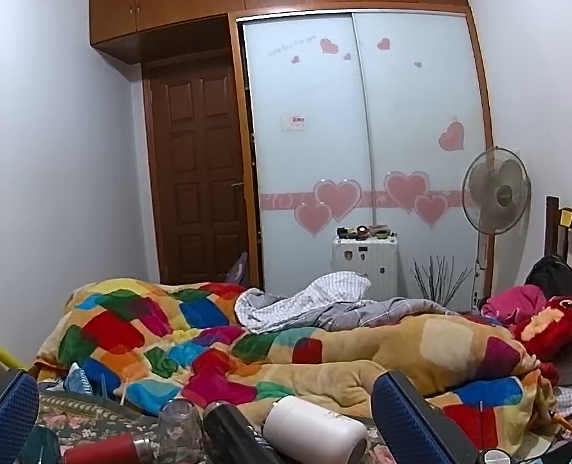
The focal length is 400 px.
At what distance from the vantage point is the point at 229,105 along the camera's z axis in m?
2.92

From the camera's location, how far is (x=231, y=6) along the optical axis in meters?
2.23

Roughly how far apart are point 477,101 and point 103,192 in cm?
253.0

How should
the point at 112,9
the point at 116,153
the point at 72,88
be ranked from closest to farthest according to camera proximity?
the point at 72,88 < the point at 112,9 < the point at 116,153

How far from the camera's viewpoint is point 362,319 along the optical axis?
40.09 inches

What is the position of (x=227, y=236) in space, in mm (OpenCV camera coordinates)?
(-455, 34, 3061)

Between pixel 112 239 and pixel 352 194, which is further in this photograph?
pixel 112 239

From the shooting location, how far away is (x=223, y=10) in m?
2.23

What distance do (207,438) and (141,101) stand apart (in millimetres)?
3003

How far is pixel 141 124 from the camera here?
3005mm

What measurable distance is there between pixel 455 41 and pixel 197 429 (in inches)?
99.84

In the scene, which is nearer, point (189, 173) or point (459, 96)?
point (459, 96)

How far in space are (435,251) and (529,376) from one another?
5.263 ft

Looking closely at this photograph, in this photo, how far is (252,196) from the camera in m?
2.38

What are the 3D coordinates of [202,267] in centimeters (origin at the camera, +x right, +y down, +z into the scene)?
(-66.2, 28.6, 311.8)

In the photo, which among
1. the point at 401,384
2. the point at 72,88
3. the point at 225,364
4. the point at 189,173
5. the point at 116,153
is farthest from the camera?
the point at 189,173

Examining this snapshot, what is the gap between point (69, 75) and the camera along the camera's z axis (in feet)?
6.84

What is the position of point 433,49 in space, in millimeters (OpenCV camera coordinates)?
(965, -1128, 2176)

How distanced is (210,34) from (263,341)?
7.573ft

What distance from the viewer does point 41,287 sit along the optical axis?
176.4 cm

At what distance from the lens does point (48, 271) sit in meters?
1.84

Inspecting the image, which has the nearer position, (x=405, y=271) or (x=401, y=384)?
(x=401, y=384)

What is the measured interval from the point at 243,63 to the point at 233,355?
1867mm
